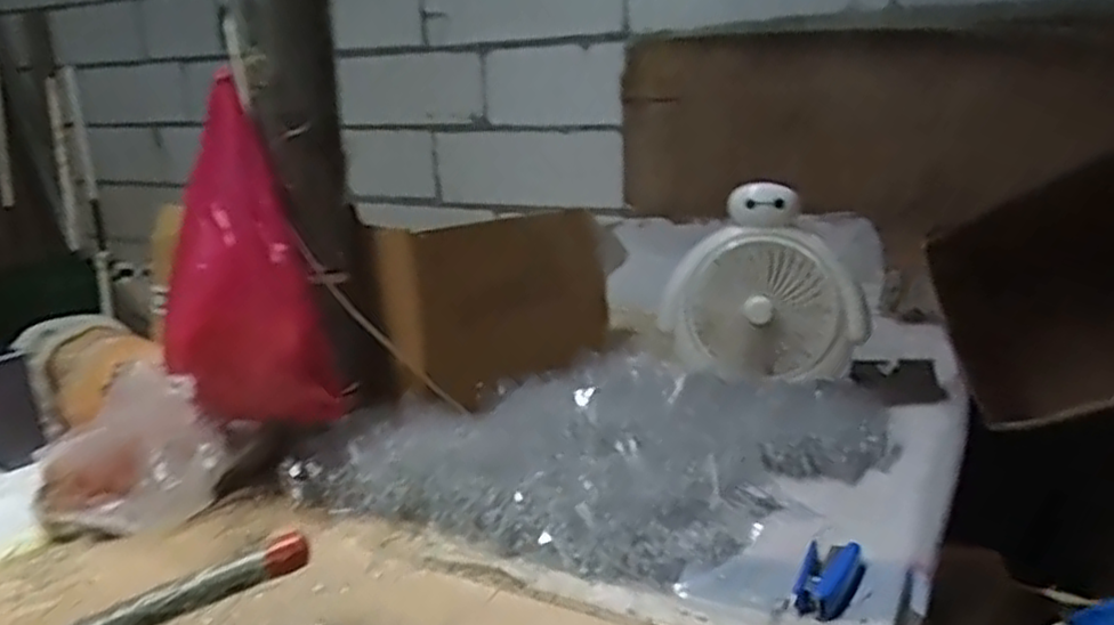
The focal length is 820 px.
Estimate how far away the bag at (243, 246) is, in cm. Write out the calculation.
Edges: (218, 68), (322, 421)
Real size ≈ 34.3 cm
Size in pixels = √((322 − 218)² + (421 − 68)²) = 368 px
Depth = focal length × real size ÷ size in pixels = 820 × 34.3 ÷ 368 = 76.4 cm
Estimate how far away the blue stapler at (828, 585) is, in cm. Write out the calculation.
Edges: (816, 540), (816, 619)
Real size ≈ 6.3 cm
Size in pixels = 619 − 540 = 79 px
Depth = focal length × real size ÷ size in pixels = 820 × 6.3 ÷ 79 = 65.4 cm
